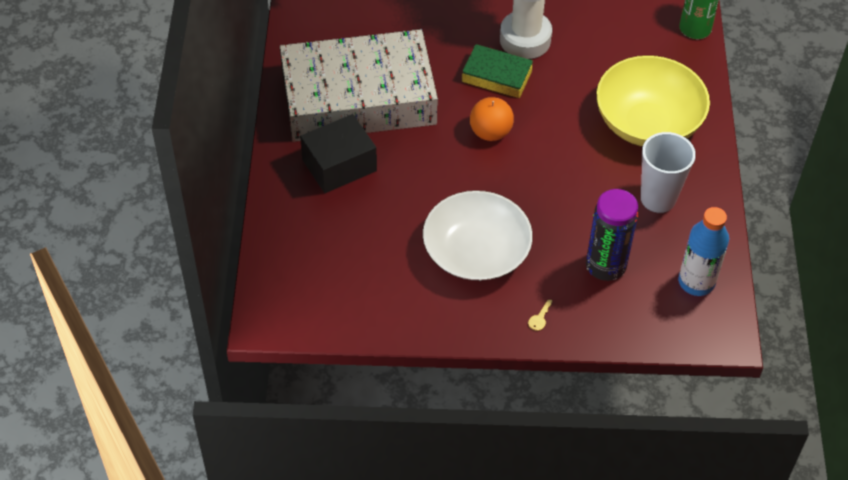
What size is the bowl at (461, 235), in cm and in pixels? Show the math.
Real size ≈ 15.7 cm
Edges: (423, 235), (531, 235)
Size in the image = 531 - 423 = 108 px
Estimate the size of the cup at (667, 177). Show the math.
Real size ≈ 11.8 cm
Edges: (666, 211), (669, 133)
Size in the image = sqrt((669 - 666)^2 + (211 - 133)^2) = 78 px
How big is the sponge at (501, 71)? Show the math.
Real size ≈ 9.9 cm
Edges: (467, 62), (527, 79)
Size in the image = sqrt((527 - 467)^2 + (79 - 62)^2) = 62 px
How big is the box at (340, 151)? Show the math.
Real size ≈ 10.3 cm
Edges: (307, 166), (370, 139)
Size in the image = sqrt((370 - 307)^2 + (166 - 139)^2) = 69 px
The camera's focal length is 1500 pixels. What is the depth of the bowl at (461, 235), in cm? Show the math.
Distance = focal length * real size / size in the image = 1500 * 15.7 / 108 = 218.1 cm
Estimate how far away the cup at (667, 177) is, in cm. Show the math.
Distance = focal length * real size / size in the image = 1500 * 11.8 / 78 = 226.9 cm
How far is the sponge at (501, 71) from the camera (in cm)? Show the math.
Distance = focal length * real size / size in the image = 1500 * 9.9 / 62 = 239.5 cm
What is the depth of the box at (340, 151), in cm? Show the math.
Distance = focal length * real size / size in the image = 1500 * 10.3 / 69 = 223.9 cm
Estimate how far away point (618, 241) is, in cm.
208.8
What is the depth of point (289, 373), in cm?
280.7
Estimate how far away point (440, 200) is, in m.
2.25
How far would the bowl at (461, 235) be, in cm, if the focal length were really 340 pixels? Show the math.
Distance = focal length * real size / size in the image = 340 * 15.7 / 108 = 49.4 cm
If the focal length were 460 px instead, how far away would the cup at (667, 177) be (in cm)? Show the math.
Distance = focal length * real size / size in the image = 460 * 11.8 / 78 = 69.6 cm
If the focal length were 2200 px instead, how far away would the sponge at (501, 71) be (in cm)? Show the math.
Distance = focal length * real size / size in the image = 2200 * 9.9 / 62 = 351.3 cm
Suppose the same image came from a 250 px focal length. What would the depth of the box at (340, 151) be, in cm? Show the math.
Distance = focal length * real size / size in the image = 250 * 10.3 / 69 = 37.3 cm
